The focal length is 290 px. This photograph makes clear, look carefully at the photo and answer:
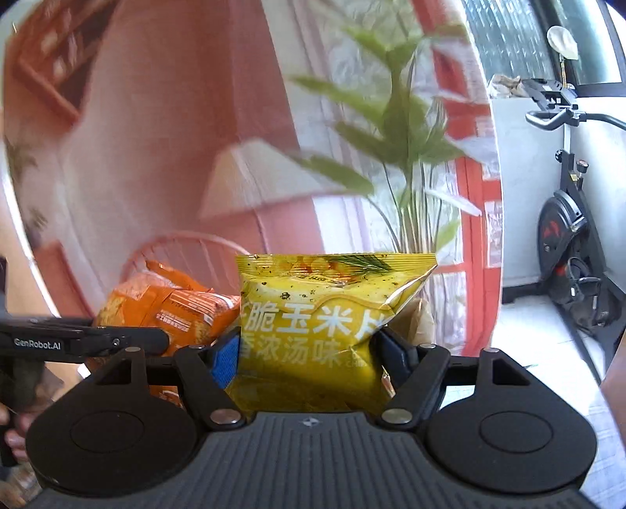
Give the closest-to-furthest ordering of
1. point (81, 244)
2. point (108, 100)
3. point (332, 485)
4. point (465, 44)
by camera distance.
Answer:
1. point (332, 485)
2. point (465, 44)
3. point (108, 100)
4. point (81, 244)

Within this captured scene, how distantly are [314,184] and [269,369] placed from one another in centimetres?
43.5

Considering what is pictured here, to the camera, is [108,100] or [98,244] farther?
[98,244]

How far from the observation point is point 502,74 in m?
1.121

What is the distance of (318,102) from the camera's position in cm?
45.7

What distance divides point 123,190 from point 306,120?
40.3cm

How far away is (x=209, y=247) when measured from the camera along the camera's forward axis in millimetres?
563

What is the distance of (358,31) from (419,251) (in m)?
0.436

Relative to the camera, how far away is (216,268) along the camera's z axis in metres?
0.580

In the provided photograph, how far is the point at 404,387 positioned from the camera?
68 mm

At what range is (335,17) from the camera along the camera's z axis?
39.1 cm

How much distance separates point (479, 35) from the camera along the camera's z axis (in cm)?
106.6

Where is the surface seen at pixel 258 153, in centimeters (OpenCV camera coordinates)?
(-9.1, -18.8, 49.3)

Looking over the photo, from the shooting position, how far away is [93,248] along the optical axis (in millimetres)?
570

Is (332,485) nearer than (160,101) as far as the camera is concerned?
Yes

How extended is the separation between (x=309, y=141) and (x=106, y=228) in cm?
48.6

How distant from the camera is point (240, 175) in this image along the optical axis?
1.670ft

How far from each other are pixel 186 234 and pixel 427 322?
0.477m

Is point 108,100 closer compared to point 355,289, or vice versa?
point 355,289

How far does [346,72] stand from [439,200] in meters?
0.290

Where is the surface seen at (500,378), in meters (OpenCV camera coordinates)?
(0.059, 0.037, 0.072)

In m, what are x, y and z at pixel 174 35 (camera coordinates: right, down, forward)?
(-0.261, -0.434, 0.398)

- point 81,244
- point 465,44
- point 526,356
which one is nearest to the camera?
point 465,44
